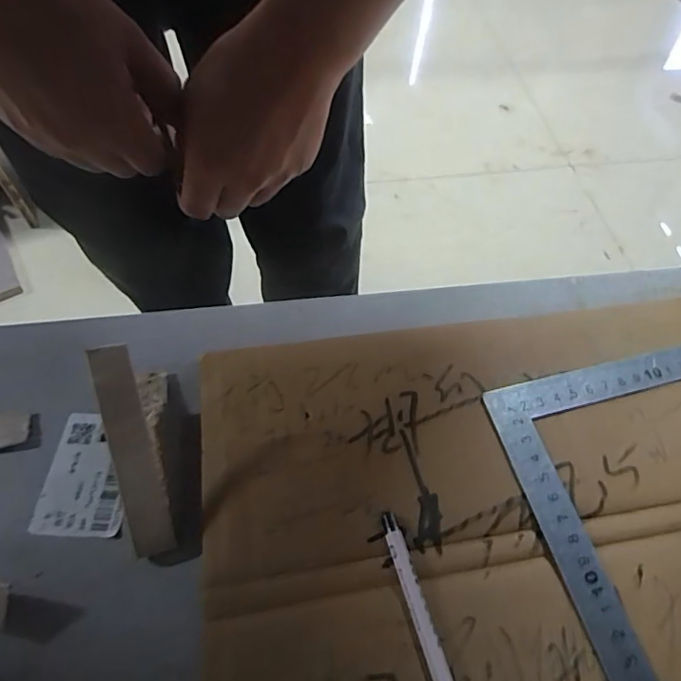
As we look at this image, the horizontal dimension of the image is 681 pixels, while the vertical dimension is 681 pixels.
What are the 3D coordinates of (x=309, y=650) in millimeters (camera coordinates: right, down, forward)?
(-12, 127, 221)

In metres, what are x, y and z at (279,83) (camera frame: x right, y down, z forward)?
(-0.032, -0.138, 0.286)

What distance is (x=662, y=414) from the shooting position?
0.278 m

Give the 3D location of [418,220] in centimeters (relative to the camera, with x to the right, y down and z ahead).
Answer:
(18.3, -27.7, 121.7)

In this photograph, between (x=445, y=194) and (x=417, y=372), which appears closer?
(x=417, y=372)

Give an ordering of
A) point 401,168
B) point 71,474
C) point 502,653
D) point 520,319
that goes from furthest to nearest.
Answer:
point 401,168, point 520,319, point 71,474, point 502,653

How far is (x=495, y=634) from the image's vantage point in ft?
0.735

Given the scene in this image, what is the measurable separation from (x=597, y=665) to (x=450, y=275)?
0.982m

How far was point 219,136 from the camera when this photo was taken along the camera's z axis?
30.3cm

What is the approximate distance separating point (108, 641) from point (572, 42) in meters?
2.478

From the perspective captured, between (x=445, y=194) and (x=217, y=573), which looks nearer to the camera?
(x=217, y=573)

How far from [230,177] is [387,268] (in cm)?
87.3

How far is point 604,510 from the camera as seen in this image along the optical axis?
254 mm

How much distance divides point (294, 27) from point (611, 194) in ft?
4.136

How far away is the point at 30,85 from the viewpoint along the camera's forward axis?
0.875 ft

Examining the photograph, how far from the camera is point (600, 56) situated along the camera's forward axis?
2.136 m

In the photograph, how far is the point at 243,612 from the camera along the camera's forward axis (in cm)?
22.8

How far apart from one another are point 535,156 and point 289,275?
1.008m

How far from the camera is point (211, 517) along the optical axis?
24.9 cm

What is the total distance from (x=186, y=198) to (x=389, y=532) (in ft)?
0.750

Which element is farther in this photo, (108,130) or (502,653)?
(108,130)

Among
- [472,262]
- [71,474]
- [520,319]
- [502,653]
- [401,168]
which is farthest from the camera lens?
[401,168]

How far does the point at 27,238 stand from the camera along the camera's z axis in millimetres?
1161
